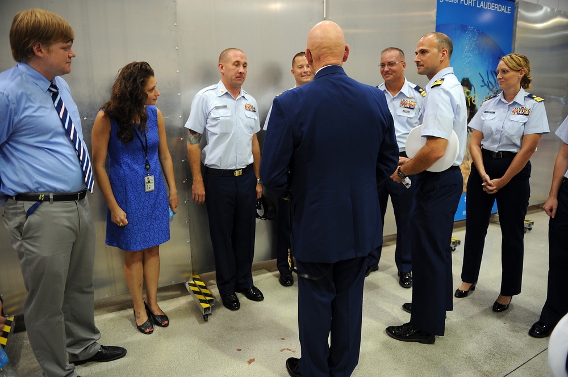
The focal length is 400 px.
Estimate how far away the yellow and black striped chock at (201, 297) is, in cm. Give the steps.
Edge pixels: (190, 277), (210, 314)
Actual size ≈ 34.0 cm
Size in the image = sqrt((210 - 190)^2 + (314 - 277)^2) = 42 px
Depth = focal length * actual size / size in the image = 400 * 34.0 / 42 = 323.8 cm
